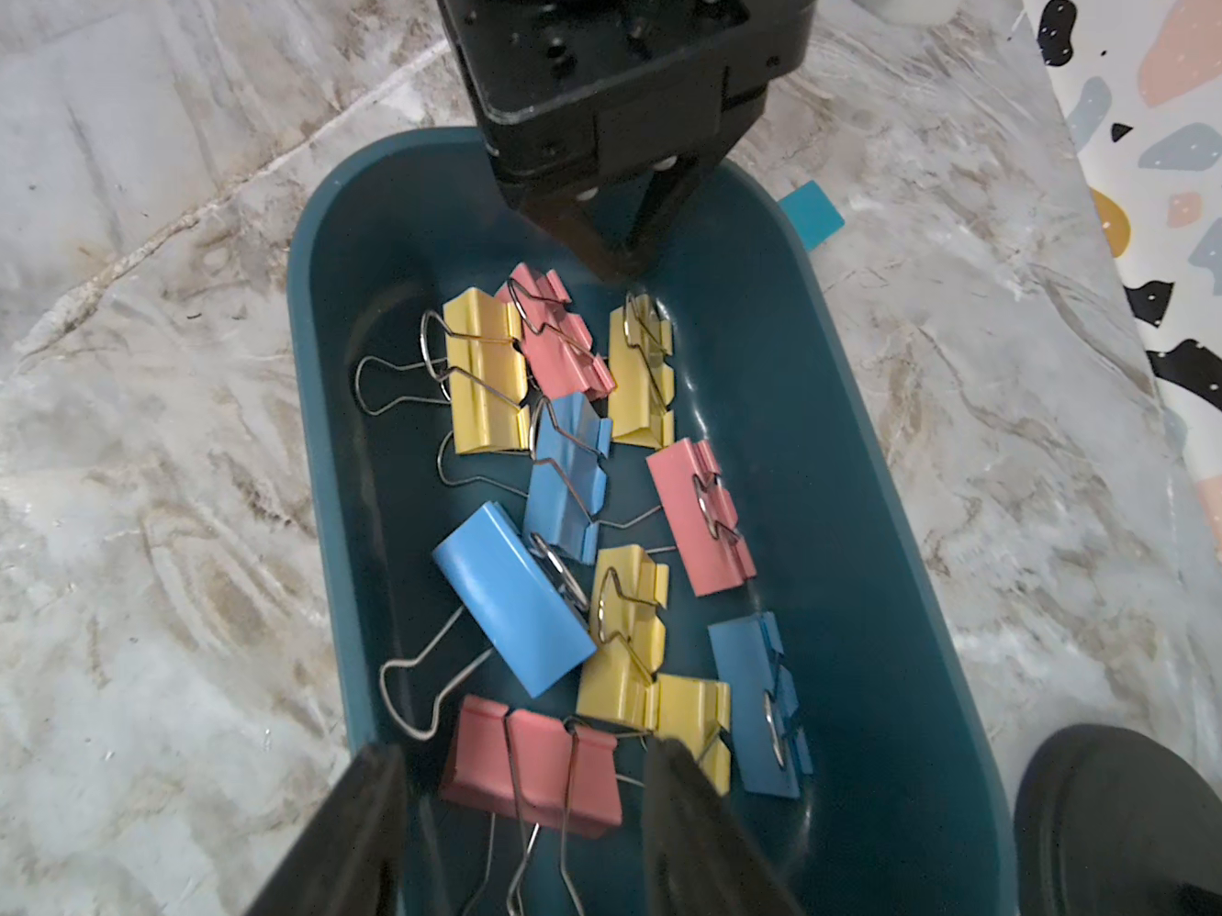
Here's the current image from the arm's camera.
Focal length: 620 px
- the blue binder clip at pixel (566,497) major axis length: 5.2 centimeters
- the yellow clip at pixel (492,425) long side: 5.3 centimeters
